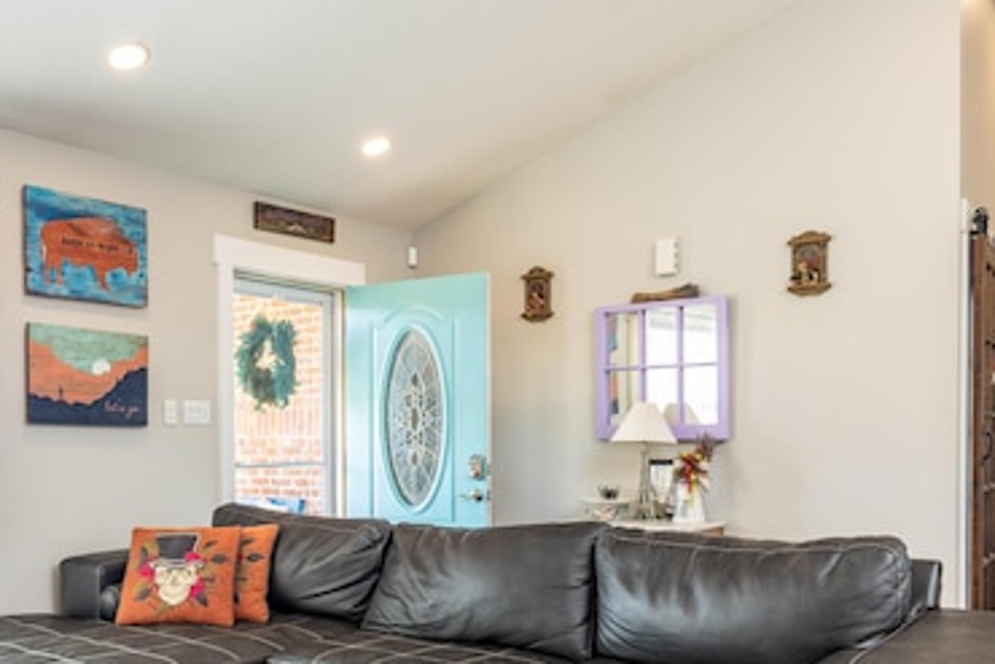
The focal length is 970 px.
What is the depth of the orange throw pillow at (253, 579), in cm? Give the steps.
Edges: (259, 524), (249, 623)
Actual size ≈ 38.0 cm
Size in the image = √((259 - 249)² + (623 - 524)²) = 100 px
Distance from the camera = focal length · actual size / size in the image = 970 · 38.0 / 100 = 368.6 cm
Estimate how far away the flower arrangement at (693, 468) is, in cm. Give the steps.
Edges: (705, 436), (693, 493)
Actual size ≈ 27.0 cm
Size in the image = √((705 - 693)² + (493 - 436)²) = 58 px
Distance from the camera = focal length · actual size / size in the image = 970 · 27.0 / 58 = 451.6 cm
